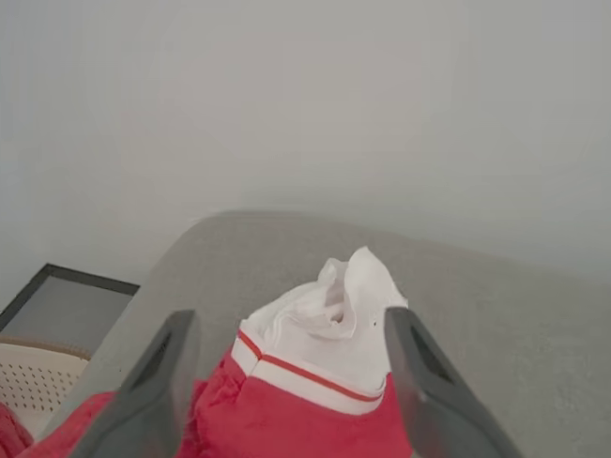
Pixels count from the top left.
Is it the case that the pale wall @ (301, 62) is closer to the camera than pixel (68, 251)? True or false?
true
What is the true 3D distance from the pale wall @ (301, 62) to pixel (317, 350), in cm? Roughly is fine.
They're about 33 centimeters apart.
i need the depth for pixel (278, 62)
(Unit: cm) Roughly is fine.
48 centimeters.
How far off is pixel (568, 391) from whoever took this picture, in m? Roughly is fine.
0.31 meters or so.
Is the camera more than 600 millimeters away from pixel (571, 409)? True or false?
false
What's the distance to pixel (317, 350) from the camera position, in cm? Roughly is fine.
Approximately 23 centimeters.
